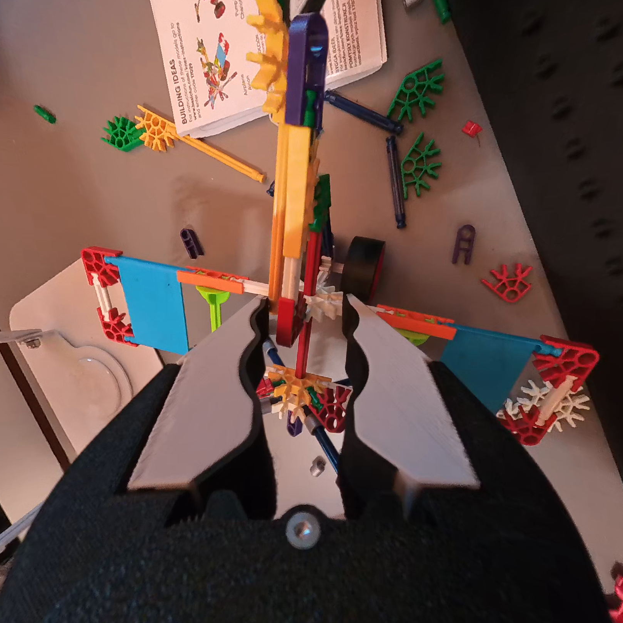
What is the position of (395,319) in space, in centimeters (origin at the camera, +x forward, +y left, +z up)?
(14.6, -4.0, -0.4)

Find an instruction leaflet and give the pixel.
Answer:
(257,42)

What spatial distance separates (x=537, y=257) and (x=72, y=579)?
0.789 ft

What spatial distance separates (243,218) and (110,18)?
0.578 feet

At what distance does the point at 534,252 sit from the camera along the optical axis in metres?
0.192

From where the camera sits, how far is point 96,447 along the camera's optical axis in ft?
0.219

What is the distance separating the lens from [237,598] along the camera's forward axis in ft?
0.135

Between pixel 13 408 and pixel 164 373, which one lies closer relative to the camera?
pixel 164 373

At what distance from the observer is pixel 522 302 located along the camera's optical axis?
0.647 feet

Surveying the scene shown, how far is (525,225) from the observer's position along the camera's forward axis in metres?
0.191

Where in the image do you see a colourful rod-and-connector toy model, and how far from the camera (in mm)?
(295, 217), 114 mm

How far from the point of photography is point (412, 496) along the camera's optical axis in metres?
0.060

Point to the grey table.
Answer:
[62, 185]

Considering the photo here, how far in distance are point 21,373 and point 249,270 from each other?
315 millimetres

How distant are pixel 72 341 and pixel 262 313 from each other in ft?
0.966

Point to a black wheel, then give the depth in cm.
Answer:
[363,269], 18.3 cm

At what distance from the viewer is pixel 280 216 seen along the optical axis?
0.395 ft

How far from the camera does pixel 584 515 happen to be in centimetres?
20.5

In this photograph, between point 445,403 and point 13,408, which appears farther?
point 13,408

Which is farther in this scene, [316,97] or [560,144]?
[560,144]

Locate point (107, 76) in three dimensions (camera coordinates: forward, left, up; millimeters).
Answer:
(254, 159, 182)
